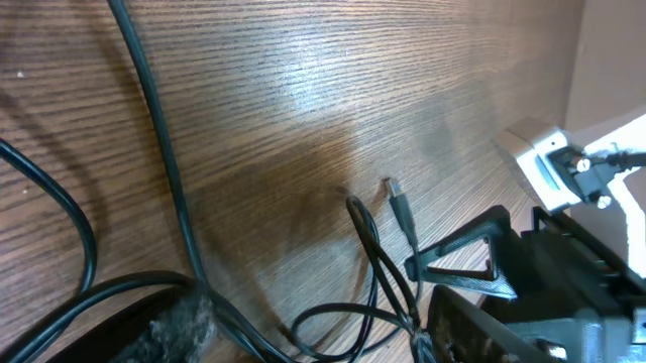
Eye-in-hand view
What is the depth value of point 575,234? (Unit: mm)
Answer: About 172 mm.
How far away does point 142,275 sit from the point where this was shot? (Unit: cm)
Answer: The depth is 12.2 cm.
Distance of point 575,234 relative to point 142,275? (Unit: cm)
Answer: The distance is about 20.8 cm.
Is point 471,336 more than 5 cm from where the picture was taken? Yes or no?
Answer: Yes
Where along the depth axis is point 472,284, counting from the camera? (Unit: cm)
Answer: Roughly 22.4 cm.
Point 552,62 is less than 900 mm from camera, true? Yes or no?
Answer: Yes
